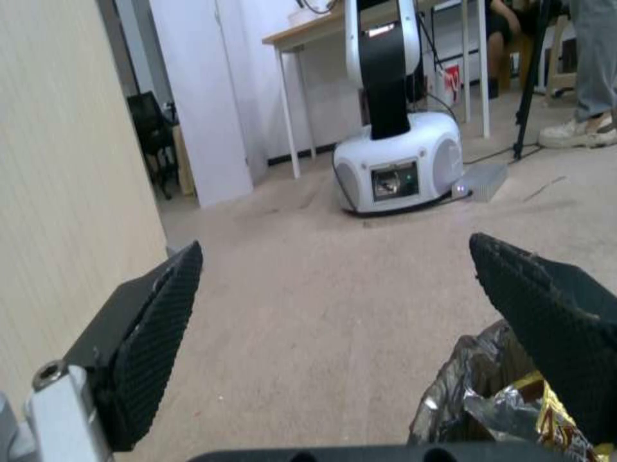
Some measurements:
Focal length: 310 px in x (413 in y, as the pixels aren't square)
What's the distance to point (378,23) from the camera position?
Around 108.0 cm
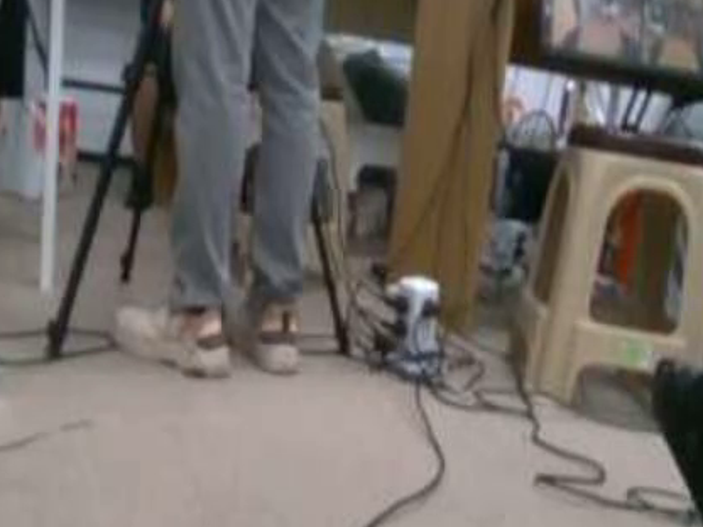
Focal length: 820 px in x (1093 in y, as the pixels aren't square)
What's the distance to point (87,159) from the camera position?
Around 297.2 cm
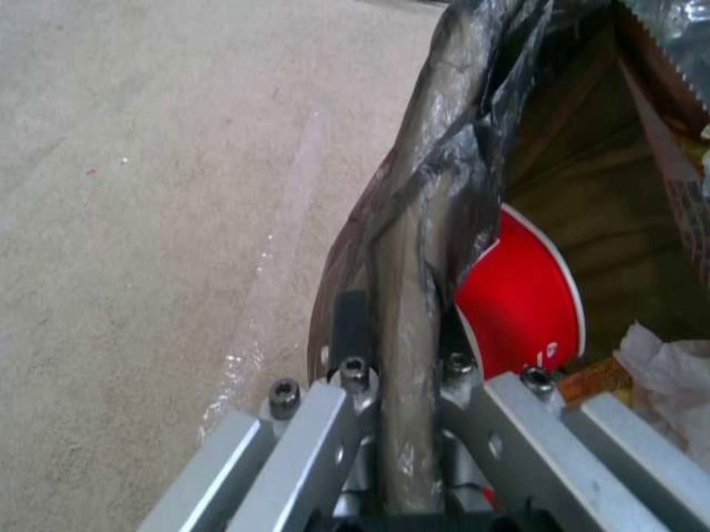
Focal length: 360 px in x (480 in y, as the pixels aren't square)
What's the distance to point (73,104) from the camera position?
Around 59.5 cm
